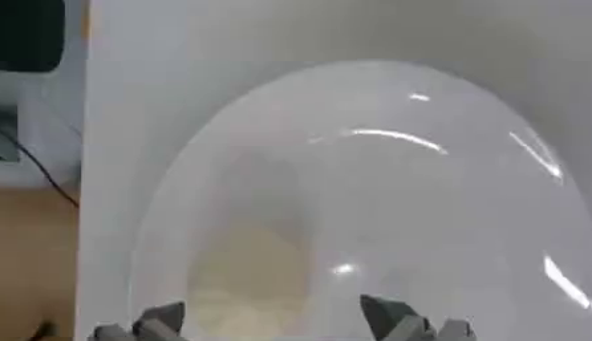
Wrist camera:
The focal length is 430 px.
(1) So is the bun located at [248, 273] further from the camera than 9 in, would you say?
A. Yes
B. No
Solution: A. Yes
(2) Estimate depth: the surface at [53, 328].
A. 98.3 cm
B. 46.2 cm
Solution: A. 98.3 cm
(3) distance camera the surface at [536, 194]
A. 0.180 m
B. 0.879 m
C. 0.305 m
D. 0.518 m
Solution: C. 0.305 m
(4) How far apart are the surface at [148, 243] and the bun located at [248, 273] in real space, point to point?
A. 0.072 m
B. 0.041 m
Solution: A. 0.072 m
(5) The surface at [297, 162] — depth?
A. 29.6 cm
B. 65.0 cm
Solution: A. 29.6 cm
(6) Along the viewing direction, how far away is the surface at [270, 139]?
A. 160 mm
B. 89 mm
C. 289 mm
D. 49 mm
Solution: C. 289 mm
